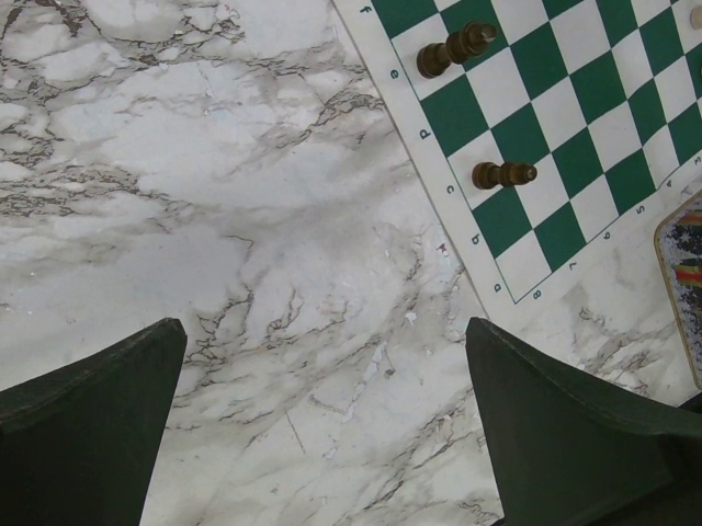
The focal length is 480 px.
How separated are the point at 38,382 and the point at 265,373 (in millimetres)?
175

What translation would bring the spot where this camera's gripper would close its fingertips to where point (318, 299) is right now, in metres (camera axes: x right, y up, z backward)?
(-0.010, 0.000, -0.120)

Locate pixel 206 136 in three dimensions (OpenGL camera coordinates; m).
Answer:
(-0.071, 0.063, -0.235)

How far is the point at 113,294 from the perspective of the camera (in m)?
0.227

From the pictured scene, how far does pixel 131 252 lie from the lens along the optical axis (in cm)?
22.8

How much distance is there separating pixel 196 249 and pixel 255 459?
12.3cm

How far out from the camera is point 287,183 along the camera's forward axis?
253 millimetres

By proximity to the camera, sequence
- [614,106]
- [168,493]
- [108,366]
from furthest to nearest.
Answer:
1. [614,106]
2. [168,493]
3. [108,366]

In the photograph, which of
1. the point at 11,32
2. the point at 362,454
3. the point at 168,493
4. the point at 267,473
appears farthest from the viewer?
the point at 362,454

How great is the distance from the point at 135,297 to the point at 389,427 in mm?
170

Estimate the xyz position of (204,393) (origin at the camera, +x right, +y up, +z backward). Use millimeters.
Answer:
(-78, -70, -250)

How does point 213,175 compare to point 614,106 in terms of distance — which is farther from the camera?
point 614,106

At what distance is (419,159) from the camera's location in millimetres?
280

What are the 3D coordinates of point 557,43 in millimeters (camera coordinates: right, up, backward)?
(134, 143, -309)

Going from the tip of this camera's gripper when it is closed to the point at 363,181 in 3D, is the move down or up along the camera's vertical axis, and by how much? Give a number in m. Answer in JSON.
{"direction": "up", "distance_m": 0.067}

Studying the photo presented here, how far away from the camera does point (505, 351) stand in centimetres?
11.4

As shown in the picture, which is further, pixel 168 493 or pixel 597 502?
pixel 168 493

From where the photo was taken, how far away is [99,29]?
0.212m

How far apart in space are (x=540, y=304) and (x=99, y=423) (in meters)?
0.299

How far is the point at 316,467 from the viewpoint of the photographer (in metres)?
0.281

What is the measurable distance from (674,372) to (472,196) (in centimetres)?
26.4

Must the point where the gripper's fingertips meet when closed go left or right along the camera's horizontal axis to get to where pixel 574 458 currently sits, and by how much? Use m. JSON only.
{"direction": "right", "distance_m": 0.047}

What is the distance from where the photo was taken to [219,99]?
235mm

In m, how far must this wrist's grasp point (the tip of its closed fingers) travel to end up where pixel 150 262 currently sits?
0.124

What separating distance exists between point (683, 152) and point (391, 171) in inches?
10.11

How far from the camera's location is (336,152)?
26.1cm

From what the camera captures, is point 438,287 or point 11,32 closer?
point 11,32
